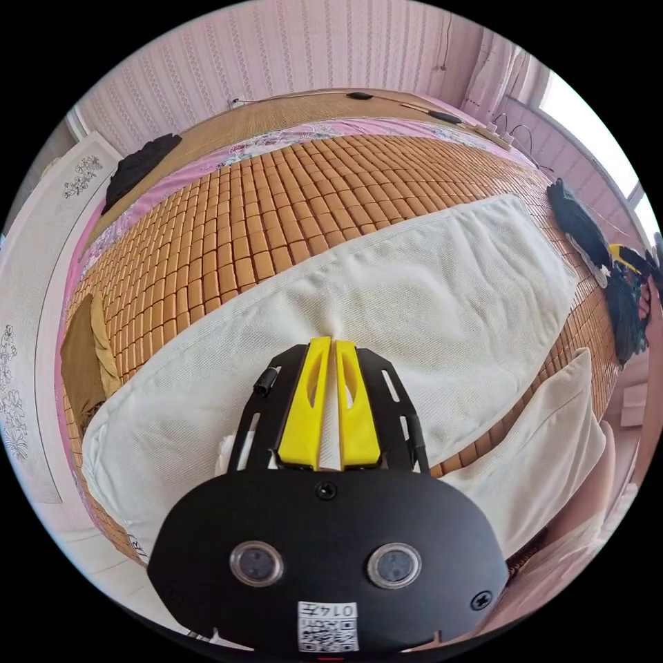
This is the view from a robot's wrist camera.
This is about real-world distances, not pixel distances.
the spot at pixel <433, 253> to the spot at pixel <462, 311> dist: 77 millimetres.
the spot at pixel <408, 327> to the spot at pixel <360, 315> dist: 47 millimetres.
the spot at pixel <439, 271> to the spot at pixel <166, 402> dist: 334 millimetres.
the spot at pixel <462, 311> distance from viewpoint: 182 millimetres.
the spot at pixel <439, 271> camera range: 195 millimetres.
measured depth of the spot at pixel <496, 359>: 168 millimetres.
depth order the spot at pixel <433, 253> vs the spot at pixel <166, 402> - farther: The spot at pixel <433, 253>.
